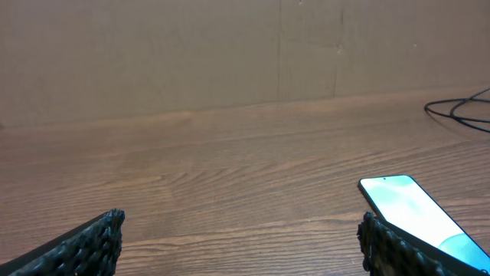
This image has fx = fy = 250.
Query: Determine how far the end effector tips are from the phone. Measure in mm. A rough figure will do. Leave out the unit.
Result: 294
